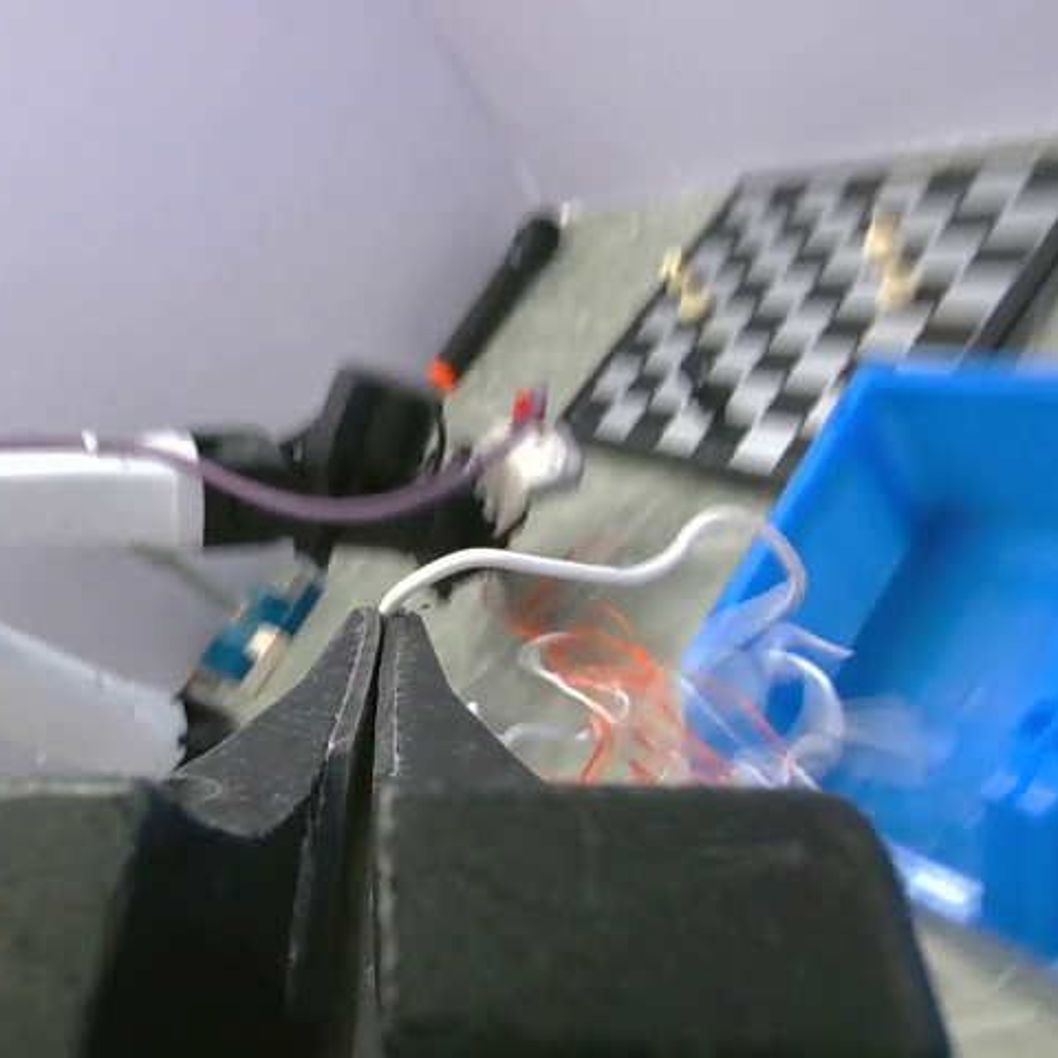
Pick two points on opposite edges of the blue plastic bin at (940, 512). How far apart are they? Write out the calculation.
True size ≈ 25.4 cm
Opposite edges: (937, 369), (937, 911)
Size in the image = 911 − 369 = 542 px
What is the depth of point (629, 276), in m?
0.883
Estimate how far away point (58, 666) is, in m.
0.548
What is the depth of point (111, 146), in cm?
79.8
